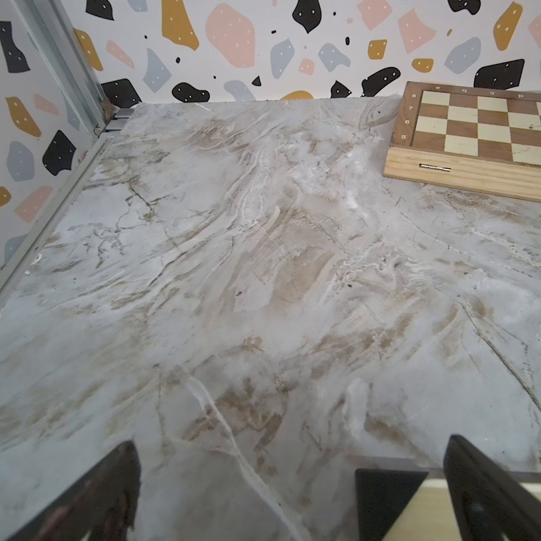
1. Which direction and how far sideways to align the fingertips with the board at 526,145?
Right 18.8 centimeters
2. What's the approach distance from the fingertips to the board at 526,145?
20.3 centimeters
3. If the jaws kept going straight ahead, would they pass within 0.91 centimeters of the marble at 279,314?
No
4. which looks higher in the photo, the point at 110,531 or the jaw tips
The jaw tips
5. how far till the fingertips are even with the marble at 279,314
10.7 centimeters
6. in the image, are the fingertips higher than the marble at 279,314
No
